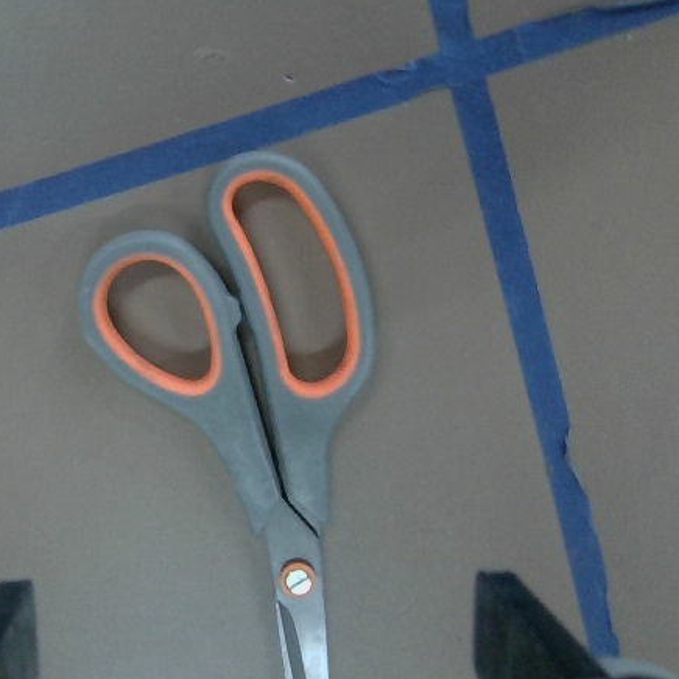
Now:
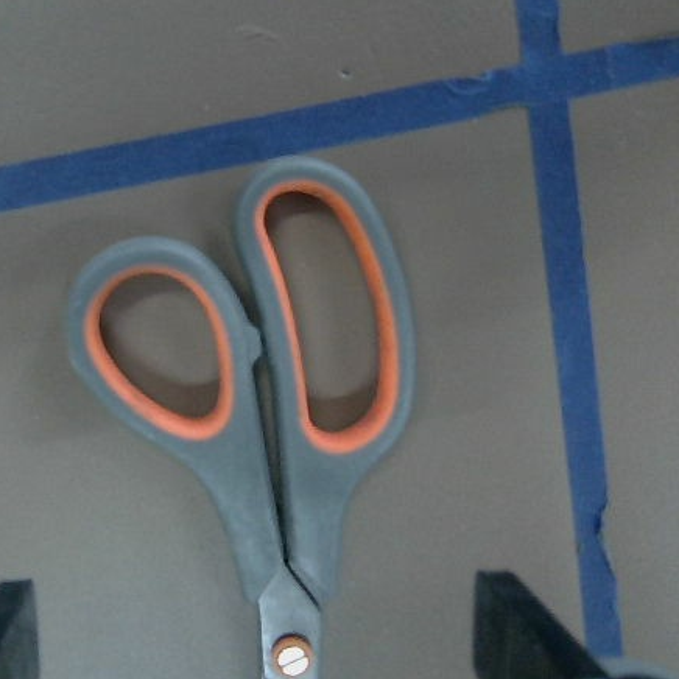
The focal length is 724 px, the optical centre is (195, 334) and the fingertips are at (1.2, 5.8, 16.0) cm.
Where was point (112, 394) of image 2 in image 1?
[122, 364]
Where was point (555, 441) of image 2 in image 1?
[513, 376]
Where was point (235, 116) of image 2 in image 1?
[201, 124]
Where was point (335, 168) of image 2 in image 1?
[286, 159]
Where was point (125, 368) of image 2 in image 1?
[132, 342]
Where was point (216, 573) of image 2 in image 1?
[226, 512]
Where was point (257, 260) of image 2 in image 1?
[229, 242]
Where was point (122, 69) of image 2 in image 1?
[105, 97]
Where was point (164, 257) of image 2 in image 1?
[152, 246]
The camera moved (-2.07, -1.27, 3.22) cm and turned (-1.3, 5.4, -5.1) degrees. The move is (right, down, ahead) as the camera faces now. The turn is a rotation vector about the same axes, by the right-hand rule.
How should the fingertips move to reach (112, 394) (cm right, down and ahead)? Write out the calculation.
Match in image 1: (122, 364)
Lens distortion: small
With the camera's turn undone = (122, 364) rotated by (1.3, -5.4, 5.1) degrees = (51, 338)
Shift in x = 51 - 112 = -61 px
Pixels from centre = 51 - 195 = -144 px
Depth = (focal length × move right - pixels from centre × move ahead) / shift = (724 × (-2.07) - (-144) × 3.22) / (-61) = (-1498.68 - (-463.68)) / (-61) = -1035 / (-61) = 17.0 cm
Right of the camera = (x - centre x) × depth / focal length = (112 - 195) × 17.0 / 724 = -1.9 cm
Down from the camera = (y - centre y) × depth / focal length = (394 - 334) × 17.0 / 724 = 1.4 cm
From the fingertips = (right, down, depth) - fingertips = (-1.9, 1.4, 17.0) - (1.2, 5.8, 16.0) = (-3.1, -4.4, 1.0) cm
Between the fingers? no
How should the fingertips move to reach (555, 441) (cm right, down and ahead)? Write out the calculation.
Match in image 1: (513, 376)
Lens distortion: small
With the camera's turn undone = (513, 376) rotated by (1.3, -5.4, 5.1) degrees = (430, 382)
Shift in x = 430 - 555 = -125 px
Pixels from centre = 430 - 195 = 235 px
Depth = (focal length × move right - pixels from centre × move ahead) / shift = (724 × (-2.07) - 235 × 3.22) / (-125) = (-1498.68 - 756.7) / (-125) = -2255.38 / (-125) = 18.0 cm
Right of the camera = (x - centre x) × depth / focal length = (555 - 195) × 18.0 / 724 = 9.0 cm
Down from the camera = (y - centre y) × depth / focal length = (441 - 334) × 18.0 / 724 = 2.7 cm
From the fingertips = (right, down, depth) - fingertips = (9.0, 2.7, 18.0) - (1.2, 5.8, 16.0) = (7.8, -3.1, 2.0) cm
Between the fingers? no
